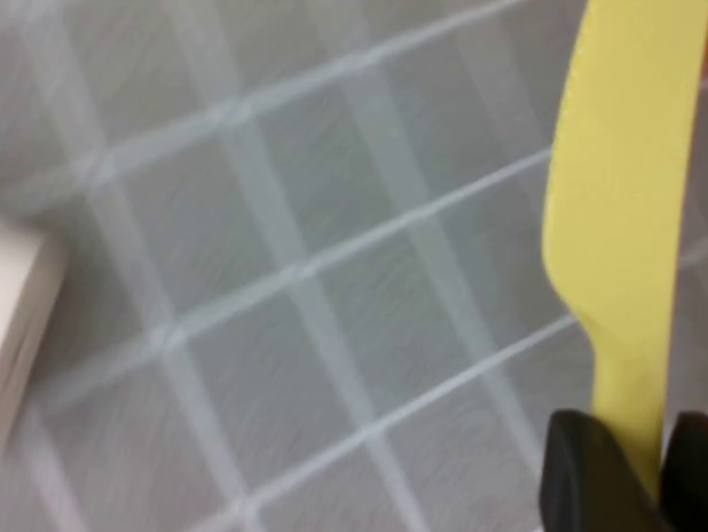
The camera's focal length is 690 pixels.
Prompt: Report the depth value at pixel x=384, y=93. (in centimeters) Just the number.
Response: 20.5

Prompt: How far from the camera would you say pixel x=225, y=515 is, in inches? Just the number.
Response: 7.1

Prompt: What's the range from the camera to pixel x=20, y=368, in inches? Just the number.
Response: 6.6

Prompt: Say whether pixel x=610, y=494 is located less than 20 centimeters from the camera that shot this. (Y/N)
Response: Y

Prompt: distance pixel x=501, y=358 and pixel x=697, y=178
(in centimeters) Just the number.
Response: 8.6

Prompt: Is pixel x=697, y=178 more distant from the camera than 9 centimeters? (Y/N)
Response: Y

